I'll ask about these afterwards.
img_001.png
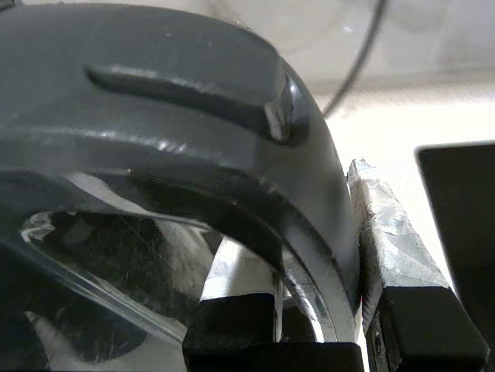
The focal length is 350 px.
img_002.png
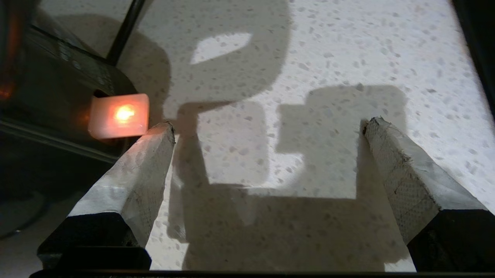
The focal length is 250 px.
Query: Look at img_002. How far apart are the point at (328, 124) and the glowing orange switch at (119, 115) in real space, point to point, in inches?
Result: ~4.0 inches
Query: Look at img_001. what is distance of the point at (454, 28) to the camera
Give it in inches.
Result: ~12.7 inches
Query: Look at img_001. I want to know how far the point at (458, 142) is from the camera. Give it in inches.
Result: ~15.7 inches
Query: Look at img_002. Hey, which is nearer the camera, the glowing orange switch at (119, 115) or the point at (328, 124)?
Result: the glowing orange switch at (119, 115)
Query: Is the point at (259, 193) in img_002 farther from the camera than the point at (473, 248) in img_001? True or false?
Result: false
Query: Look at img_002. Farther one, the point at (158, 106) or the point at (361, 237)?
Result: the point at (158, 106)
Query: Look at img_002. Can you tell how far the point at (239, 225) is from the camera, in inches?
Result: ~5.1 inches
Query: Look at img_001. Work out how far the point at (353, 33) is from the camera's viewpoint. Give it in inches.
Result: ~13.0 inches
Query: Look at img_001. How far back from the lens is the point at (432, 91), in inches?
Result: ~15.1 inches
